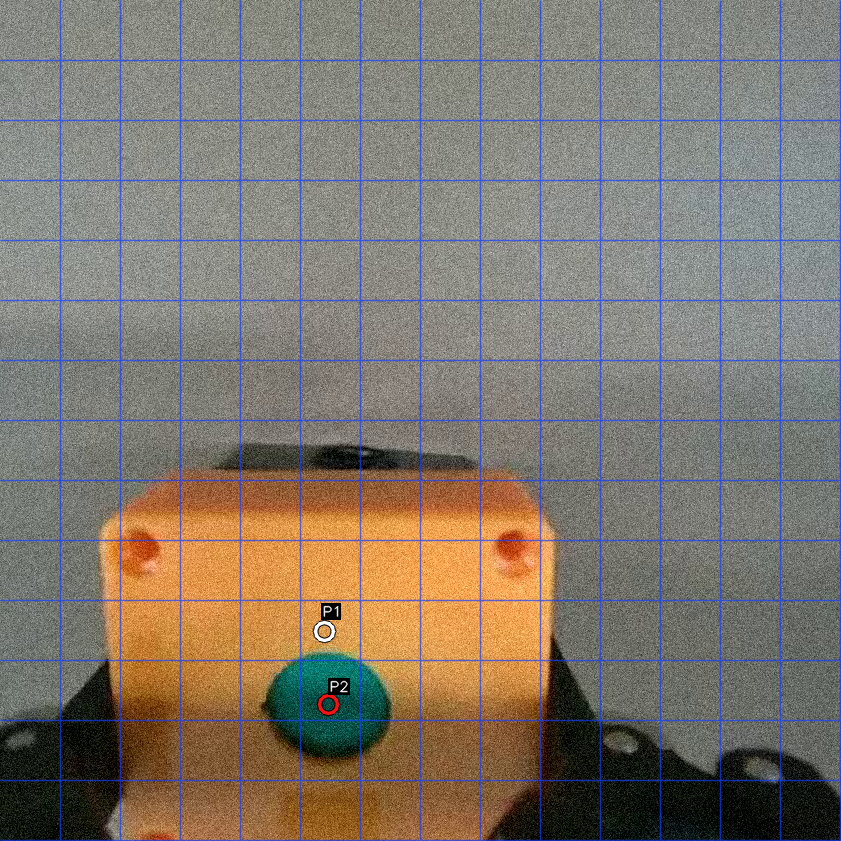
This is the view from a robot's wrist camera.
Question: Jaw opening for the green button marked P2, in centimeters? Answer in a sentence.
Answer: The true width of the green button marked P2 is 2.1cm.

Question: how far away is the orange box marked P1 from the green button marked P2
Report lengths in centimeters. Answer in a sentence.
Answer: The green button marked P2 and the orange box marked P1 are 1.3cm apart.

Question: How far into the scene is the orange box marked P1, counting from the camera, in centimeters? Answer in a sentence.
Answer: From where the picture was taken, the orange box marked P1 is about 11.6cm away.

